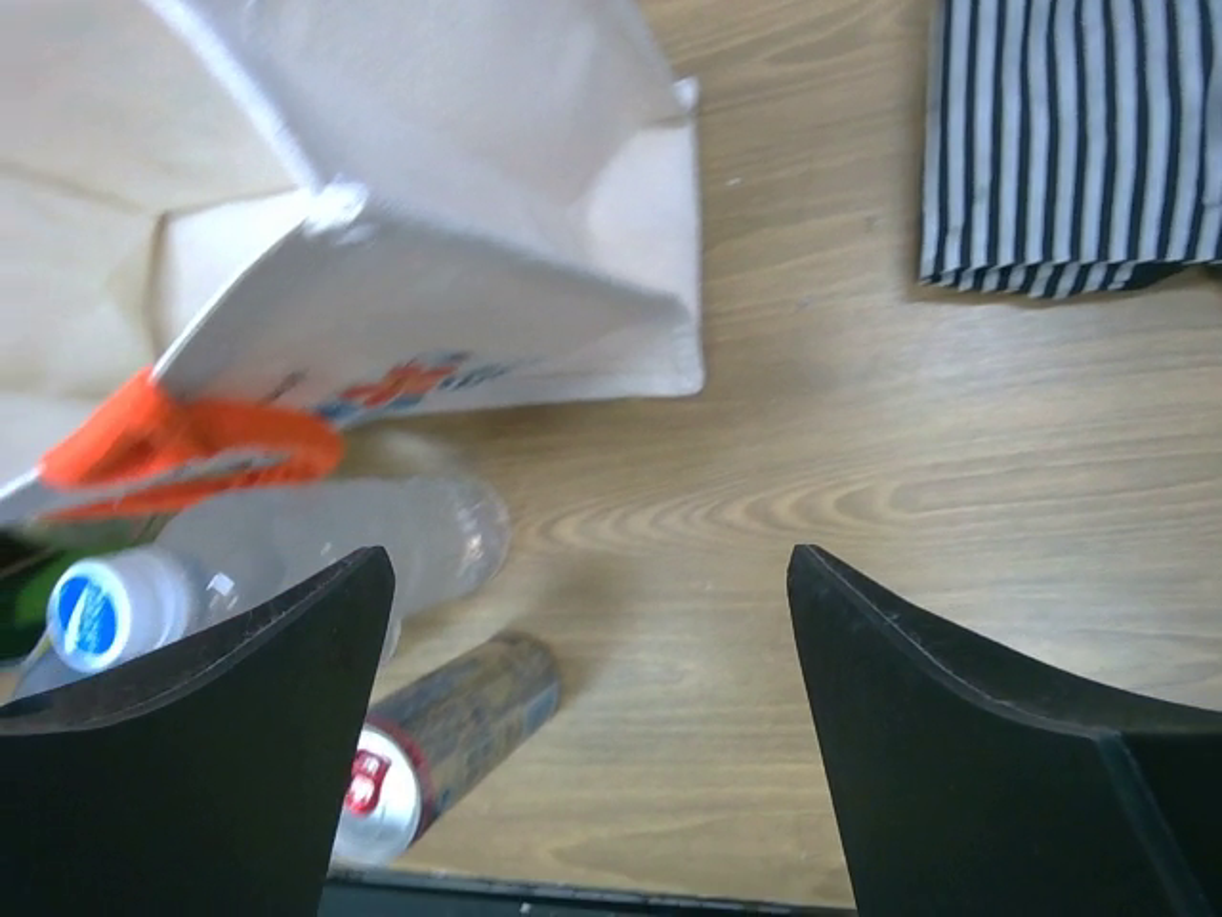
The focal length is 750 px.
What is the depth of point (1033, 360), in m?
0.320
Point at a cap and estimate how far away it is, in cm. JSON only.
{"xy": [125, 602], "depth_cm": 20.4}
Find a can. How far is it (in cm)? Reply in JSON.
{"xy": [434, 736], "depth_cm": 28.3}
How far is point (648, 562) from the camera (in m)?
0.374
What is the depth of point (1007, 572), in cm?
32.6
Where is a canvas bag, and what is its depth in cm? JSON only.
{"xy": [340, 211], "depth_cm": 12.3}
